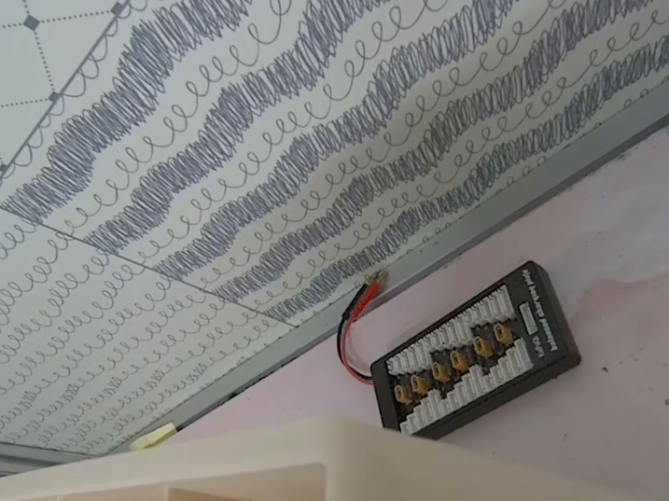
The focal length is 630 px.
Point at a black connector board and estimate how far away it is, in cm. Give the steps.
Position in the image: (498, 345)
Endpoints: (379, 404), (561, 308)
Apparent size = √((561 - 379)² + (404 - 308)²) = 206 px
True size ≈ 14.2 cm
Depth = focal length × true size / apparent size = 630 × 14.2 / 206 = 43.4 cm
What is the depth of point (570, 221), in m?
0.406
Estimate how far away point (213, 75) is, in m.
0.349
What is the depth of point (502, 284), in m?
0.407
